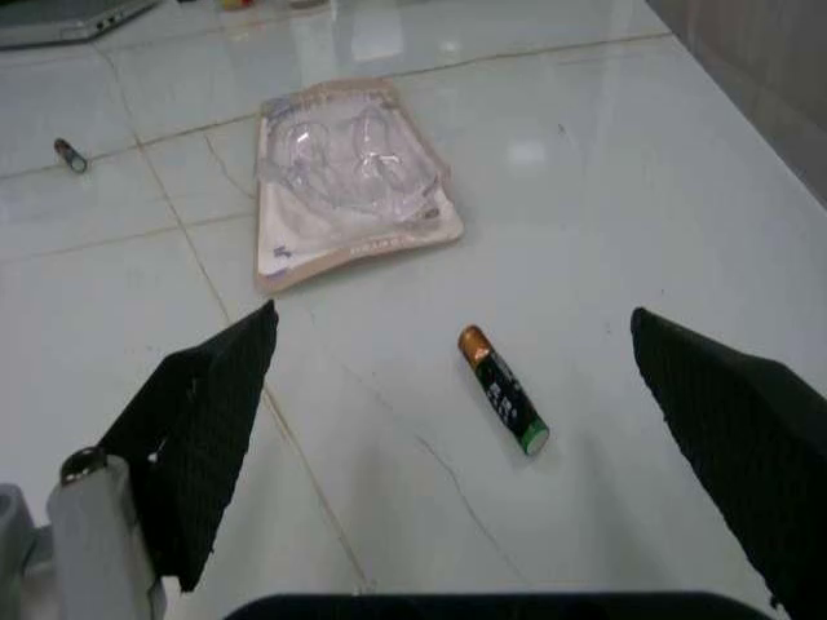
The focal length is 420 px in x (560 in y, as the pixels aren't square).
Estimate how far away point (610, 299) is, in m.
0.159
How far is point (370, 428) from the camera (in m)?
0.135
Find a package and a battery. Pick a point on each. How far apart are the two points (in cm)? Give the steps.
Package: pixel (352, 173), depth ≈ 24.1 cm
Battery: pixel (504, 390), depth ≈ 12.8 cm
Offset in the image plane ≈ 10.1 cm
Depth offset = 24.1 - 12.8 = 11.3 cm
Straight-line distance = √(offset in the image plane² + depth offset²) = √(10.1² + 11.3²) = 15.2 cm
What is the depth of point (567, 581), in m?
0.102
